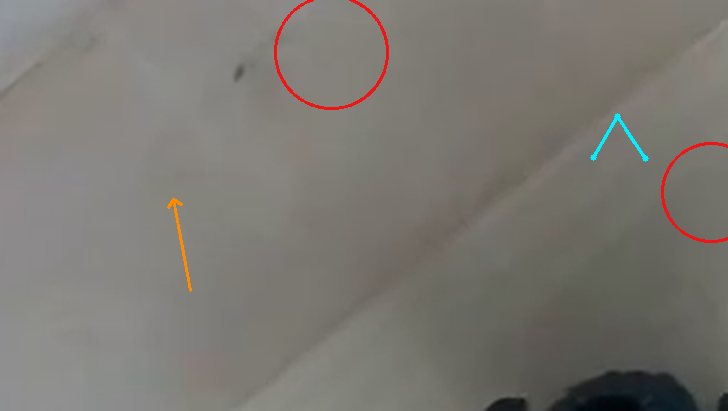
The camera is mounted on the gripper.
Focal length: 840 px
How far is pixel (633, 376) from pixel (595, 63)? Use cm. 3.7 cm.
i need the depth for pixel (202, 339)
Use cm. 11.2 cm.
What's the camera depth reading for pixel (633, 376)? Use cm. 9.4 cm.
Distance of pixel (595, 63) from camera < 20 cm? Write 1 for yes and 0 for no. 1
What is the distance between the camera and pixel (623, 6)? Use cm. 9.7 cm.
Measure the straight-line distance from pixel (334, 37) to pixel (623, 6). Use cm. 3.4 cm.
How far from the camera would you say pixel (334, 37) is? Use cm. 10.4 cm.
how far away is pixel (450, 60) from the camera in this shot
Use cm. 10.1 cm.
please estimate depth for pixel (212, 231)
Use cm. 11.0 cm.
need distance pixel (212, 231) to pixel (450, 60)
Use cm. 3.6 cm.
